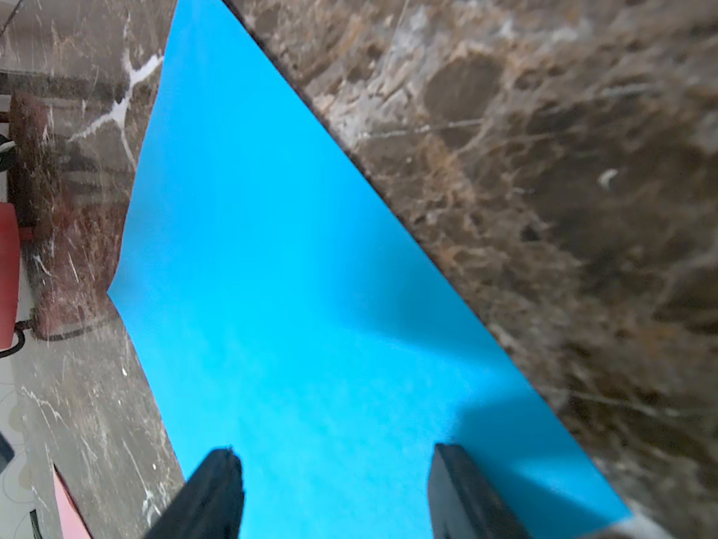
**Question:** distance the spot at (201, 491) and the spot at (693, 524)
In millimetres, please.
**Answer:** 85 millimetres

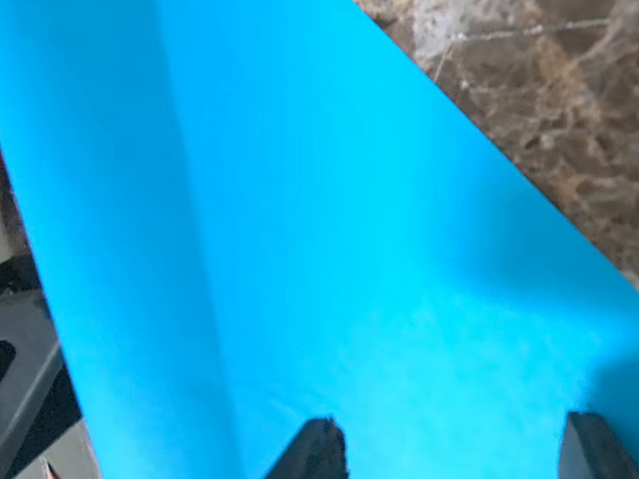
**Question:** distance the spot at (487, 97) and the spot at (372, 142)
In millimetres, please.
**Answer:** 29 millimetres

